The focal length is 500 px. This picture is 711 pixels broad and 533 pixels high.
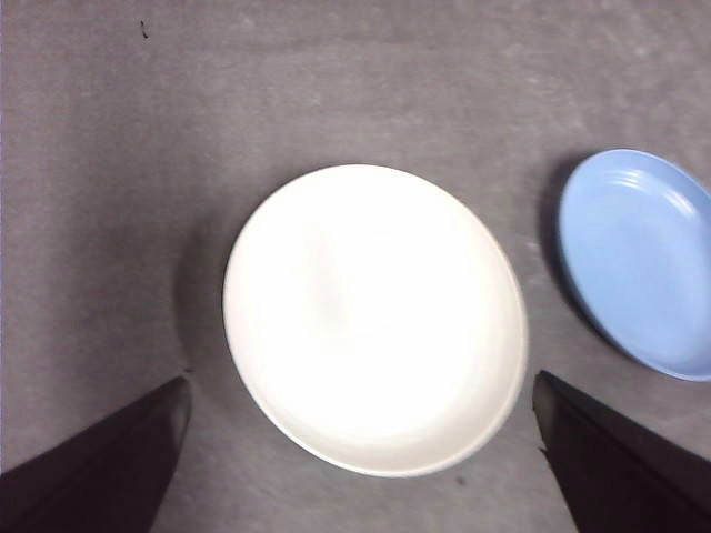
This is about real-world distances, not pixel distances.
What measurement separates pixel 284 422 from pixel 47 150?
224mm

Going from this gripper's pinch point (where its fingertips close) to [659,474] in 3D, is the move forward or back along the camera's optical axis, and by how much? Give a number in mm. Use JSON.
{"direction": "back", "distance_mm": 46}

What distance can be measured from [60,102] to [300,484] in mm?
286

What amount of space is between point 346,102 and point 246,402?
0.787ft

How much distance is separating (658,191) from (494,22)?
22.1cm

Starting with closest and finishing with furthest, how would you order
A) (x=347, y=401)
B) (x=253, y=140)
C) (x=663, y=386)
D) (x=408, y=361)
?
(x=347, y=401), (x=408, y=361), (x=253, y=140), (x=663, y=386)

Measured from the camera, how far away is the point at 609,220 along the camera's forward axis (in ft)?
1.437

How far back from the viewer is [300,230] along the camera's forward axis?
1.123 ft

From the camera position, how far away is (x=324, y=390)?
12.41 inches

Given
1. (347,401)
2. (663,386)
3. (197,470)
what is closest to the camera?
(197,470)

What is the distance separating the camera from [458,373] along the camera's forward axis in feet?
1.120

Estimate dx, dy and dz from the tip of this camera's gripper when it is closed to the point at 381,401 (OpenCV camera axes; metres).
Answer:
(0.010, 0.057, 0.201)

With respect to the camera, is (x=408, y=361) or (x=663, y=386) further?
(x=663, y=386)

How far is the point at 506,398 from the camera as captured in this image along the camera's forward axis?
328 millimetres

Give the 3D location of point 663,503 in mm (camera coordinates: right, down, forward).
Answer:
(45, 36, 76)

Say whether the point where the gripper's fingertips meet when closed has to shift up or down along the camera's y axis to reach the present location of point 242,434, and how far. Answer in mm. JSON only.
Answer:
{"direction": "down", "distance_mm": 69}

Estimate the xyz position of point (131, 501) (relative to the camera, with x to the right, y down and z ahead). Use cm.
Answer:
(-4.5, 4.5, 9.8)

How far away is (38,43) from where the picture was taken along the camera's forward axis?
0.338m

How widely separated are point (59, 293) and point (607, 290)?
39.0cm

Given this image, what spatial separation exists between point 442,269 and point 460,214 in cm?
4.2

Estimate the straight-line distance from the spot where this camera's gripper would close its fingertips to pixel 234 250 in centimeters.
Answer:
20.0

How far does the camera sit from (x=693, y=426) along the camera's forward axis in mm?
398

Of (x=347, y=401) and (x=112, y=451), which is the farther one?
(x=347, y=401)

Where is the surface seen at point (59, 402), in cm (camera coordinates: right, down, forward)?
(-16.4, 7.3, 27.3)

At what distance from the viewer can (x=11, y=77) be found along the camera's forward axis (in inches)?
12.79

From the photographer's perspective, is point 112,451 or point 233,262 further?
point 233,262

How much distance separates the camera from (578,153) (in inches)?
18.24
